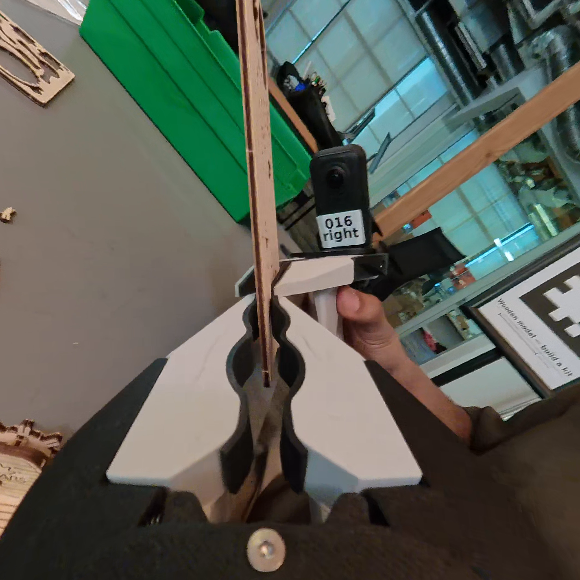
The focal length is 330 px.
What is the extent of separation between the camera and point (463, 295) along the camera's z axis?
3712mm

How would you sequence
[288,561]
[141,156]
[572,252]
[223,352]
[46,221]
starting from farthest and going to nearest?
[572,252]
[141,156]
[46,221]
[223,352]
[288,561]

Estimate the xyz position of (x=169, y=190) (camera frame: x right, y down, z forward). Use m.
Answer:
(-0.121, -0.096, 0.333)

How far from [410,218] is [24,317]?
2821 mm

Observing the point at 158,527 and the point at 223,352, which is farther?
the point at 223,352

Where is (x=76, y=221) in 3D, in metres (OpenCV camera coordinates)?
(-0.137, -0.043, 0.208)

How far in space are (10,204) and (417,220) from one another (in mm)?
5484

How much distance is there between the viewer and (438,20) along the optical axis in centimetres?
499.2

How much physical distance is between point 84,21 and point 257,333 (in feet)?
1.47

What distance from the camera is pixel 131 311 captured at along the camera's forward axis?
197 millimetres

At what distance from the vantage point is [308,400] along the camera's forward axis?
0.260 feet

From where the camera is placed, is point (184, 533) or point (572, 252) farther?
point (572, 252)

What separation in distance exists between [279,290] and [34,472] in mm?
114

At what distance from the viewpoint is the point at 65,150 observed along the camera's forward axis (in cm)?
24.3

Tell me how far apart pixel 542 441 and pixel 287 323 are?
10.26 inches

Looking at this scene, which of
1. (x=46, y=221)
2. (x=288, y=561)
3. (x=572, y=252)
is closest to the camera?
(x=288, y=561)

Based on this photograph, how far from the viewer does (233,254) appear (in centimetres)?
36.5

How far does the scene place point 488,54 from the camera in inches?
173.85

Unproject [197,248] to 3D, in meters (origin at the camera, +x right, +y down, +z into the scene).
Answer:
(-0.088, -0.037, 0.311)

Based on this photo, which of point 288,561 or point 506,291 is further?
point 506,291

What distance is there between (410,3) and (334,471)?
6572mm

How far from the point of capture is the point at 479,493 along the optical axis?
6.0 centimetres

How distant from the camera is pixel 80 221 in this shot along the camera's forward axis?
21.0cm
